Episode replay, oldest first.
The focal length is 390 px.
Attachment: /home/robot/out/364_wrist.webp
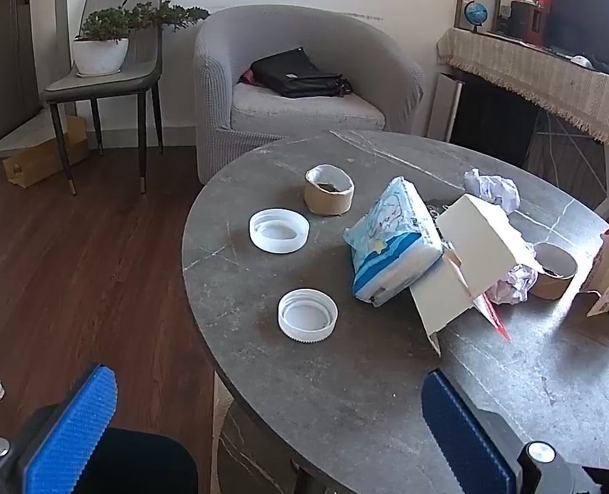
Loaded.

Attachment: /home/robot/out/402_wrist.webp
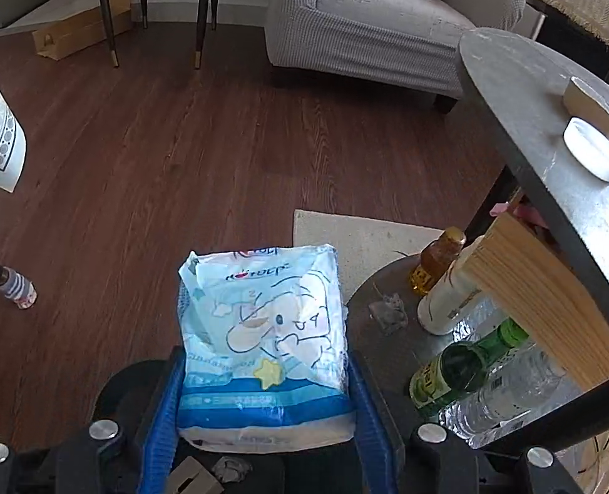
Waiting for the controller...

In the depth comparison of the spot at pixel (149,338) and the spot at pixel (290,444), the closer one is the spot at pixel (290,444).
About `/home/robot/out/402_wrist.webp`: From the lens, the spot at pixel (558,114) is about 19.4 centimeters away.
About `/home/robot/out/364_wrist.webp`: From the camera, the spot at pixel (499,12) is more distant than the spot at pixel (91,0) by 24.7 centimeters.
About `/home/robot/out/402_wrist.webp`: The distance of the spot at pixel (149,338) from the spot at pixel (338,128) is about 75.3 centimeters.
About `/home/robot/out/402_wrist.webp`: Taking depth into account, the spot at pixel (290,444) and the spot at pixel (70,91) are 127.8 centimeters apart.
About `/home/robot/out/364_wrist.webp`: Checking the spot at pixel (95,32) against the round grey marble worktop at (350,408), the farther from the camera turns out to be the spot at pixel (95,32).
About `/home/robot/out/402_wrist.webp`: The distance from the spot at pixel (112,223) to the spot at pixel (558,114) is 75.5 centimeters.
